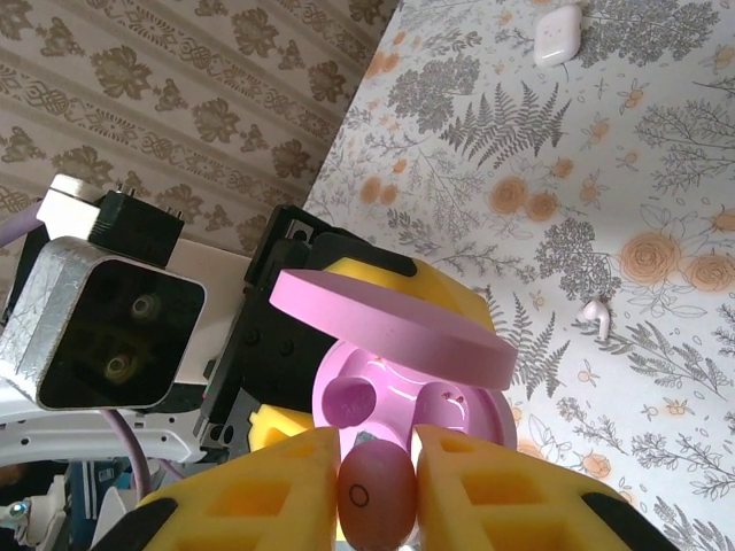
From the camera, how far is the pink bud near (373, 496)? Reply in plain English. It's about 80 millimeters away.
the depth at the white bud near (595, 311)? Reply in plain English. Roughly 354 millimeters.
whats closer to the camera the spot at pixel (93, 137) or the spot at pixel (639, 60)
Reply in plain English. That's the spot at pixel (639, 60).
Camera-to-spot at pixel (270, 72) range? Reply in plain English. 693 millimeters, roughly.
how far away is the spot at pixel (357, 481) from the camera in this shot
Reply in plain English. The depth is 82 millimeters.
